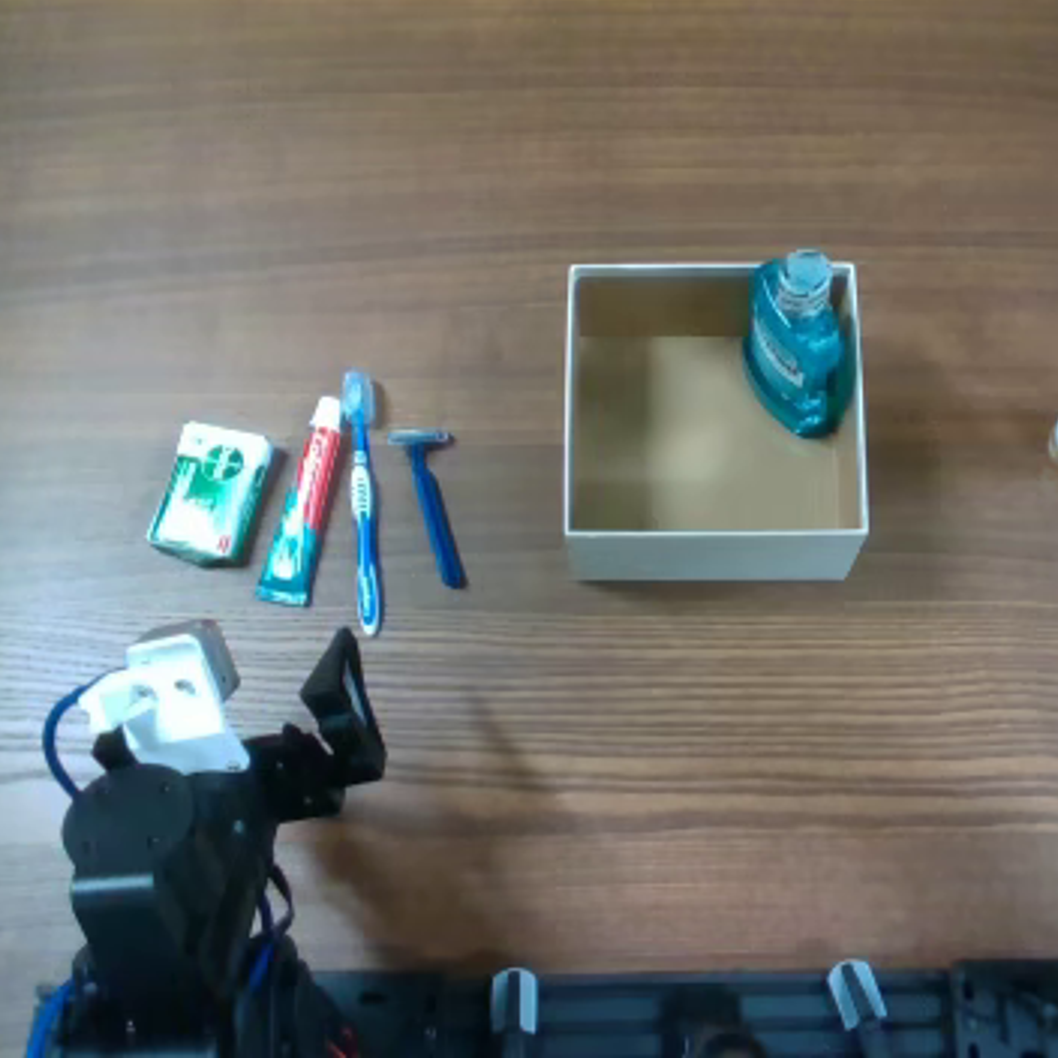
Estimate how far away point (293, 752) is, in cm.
70.0
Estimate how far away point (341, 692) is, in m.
0.712
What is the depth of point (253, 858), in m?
0.678
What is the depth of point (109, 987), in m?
0.616
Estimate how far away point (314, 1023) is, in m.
0.719
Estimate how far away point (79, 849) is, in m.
0.584
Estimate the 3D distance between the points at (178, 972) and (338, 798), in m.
0.134
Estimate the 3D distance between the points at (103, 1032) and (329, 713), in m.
0.186
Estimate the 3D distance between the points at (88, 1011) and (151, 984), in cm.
3.1
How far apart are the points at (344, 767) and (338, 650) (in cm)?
6.4
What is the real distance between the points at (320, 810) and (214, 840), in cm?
11.3
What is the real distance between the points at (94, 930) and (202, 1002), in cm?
7.2
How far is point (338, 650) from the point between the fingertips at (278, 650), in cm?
6.1
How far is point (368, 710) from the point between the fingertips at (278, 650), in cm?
7.6
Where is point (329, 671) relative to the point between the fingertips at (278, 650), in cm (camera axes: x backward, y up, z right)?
6.6, -0.5, 4.5
